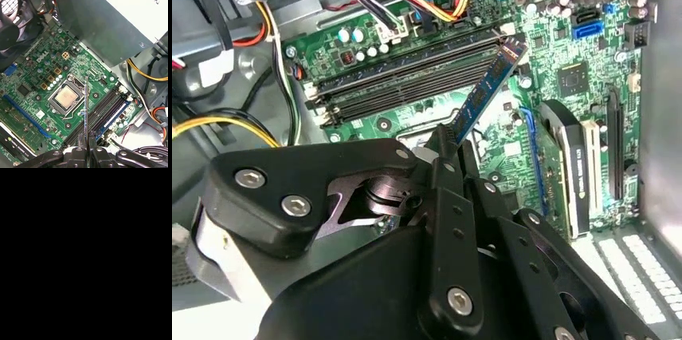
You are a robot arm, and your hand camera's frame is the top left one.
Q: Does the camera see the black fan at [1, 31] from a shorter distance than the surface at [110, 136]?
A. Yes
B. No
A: A
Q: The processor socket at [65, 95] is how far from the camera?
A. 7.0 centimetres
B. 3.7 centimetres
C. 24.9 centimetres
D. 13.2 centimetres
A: C
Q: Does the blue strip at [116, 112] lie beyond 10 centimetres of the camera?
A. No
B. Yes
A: B
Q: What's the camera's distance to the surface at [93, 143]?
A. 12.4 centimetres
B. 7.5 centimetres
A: A
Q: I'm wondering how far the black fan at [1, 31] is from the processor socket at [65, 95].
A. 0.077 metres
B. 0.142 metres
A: B
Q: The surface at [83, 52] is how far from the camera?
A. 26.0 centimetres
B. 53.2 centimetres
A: A
